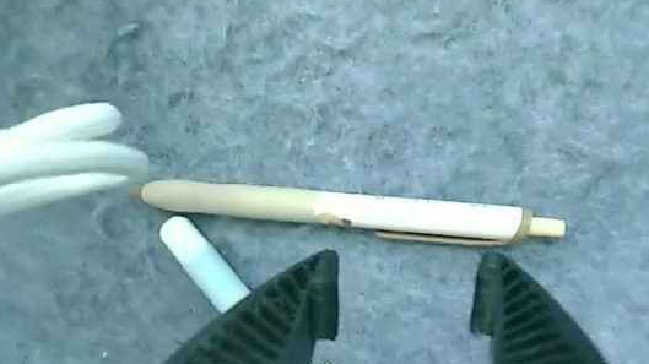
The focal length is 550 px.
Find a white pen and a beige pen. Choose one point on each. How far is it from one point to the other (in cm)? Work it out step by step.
White pen: at (217, 282), depth ~ 19.0 cm
Beige pen: at (341, 215), depth ~ 17.8 cm
Difference in the image plane ~ 4.9 cm
Depth difference = 19.0 - 17.8 = 1.2 cm
Straight-line distance = sqrt(difference in the image plane**2 + depth difference**2) = sqrt(4.9**2 + 1.2**2) = 5.0 cm
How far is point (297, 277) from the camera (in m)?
0.12
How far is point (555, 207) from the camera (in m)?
0.17
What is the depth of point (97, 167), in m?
0.12
